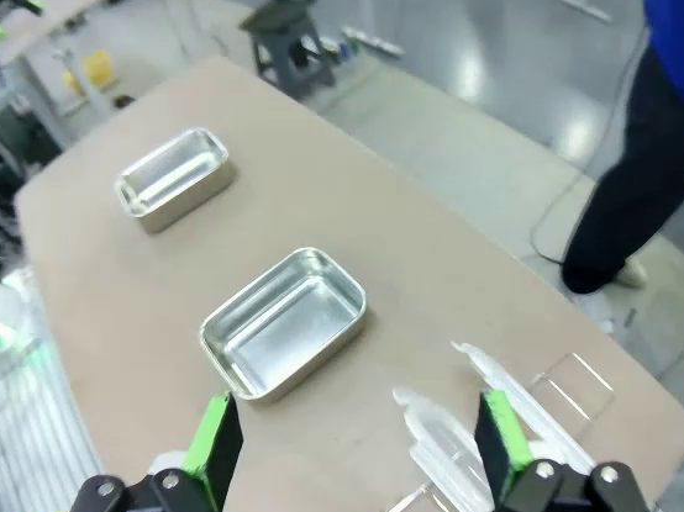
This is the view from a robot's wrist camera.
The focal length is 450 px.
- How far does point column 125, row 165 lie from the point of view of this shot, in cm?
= 90.3
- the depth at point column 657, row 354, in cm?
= 112.9
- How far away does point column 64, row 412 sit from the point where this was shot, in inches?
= 28.3
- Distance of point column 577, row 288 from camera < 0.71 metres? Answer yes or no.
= no
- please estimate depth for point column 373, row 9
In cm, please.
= 256.3
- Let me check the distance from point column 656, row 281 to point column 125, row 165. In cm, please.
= 159.5
